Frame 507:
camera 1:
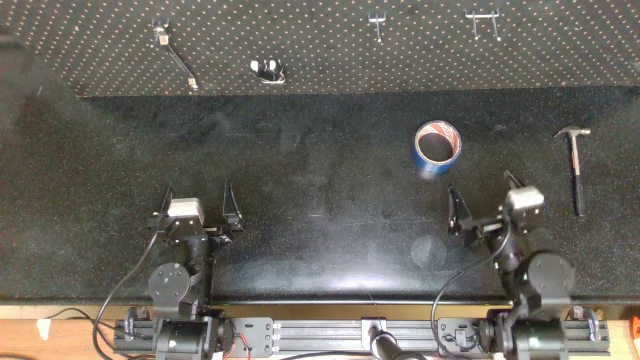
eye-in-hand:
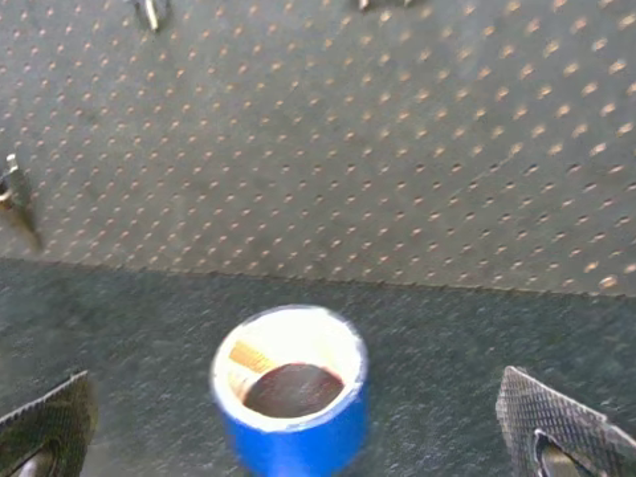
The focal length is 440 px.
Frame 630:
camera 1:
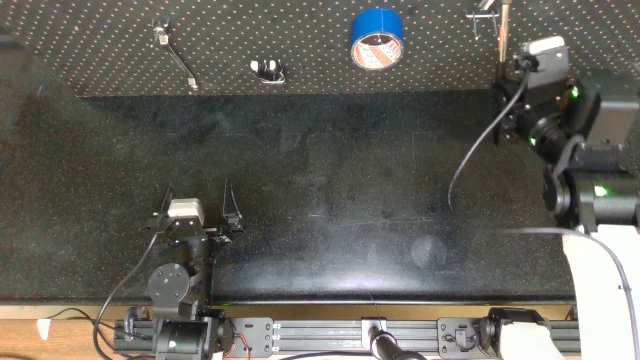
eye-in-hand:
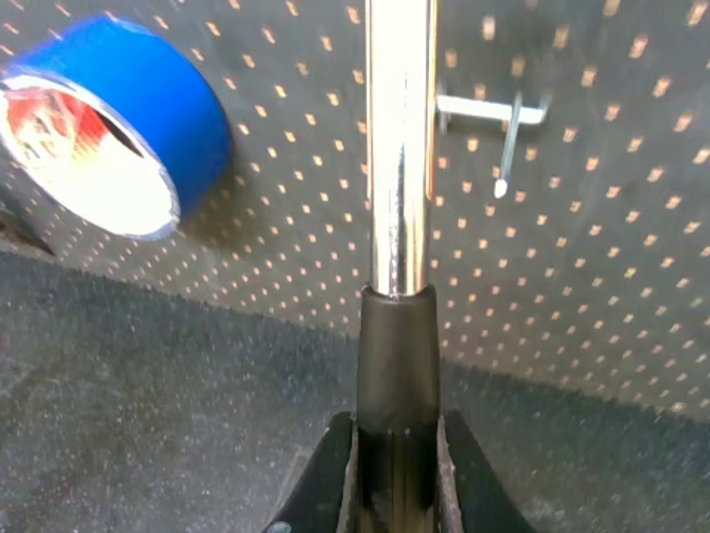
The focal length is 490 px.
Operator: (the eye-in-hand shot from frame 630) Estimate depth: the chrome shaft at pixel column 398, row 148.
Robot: 7.2 cm.
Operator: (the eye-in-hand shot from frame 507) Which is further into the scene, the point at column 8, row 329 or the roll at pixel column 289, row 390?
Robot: The point at column 8, row 329.
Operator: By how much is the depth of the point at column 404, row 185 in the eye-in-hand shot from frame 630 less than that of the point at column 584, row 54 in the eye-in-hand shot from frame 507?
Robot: 20.3 cm.
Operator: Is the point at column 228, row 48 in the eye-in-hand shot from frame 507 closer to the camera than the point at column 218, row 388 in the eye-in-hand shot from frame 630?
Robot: Yes.
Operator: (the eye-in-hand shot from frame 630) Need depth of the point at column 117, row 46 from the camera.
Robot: 22.4 cm.
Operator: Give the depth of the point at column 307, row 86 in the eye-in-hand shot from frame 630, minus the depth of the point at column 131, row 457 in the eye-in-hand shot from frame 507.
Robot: -3.6 cm.
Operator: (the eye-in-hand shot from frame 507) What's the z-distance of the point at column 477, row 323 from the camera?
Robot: 33.2 cm.
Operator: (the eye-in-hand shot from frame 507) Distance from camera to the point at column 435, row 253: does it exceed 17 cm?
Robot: Yes.
